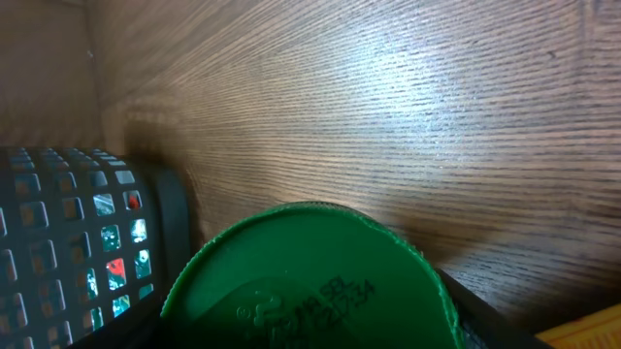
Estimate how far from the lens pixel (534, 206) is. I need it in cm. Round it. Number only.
11
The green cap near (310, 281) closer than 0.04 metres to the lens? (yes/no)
No
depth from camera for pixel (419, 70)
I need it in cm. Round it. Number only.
14
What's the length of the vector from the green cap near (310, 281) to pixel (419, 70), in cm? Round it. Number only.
11
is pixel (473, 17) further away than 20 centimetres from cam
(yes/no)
No
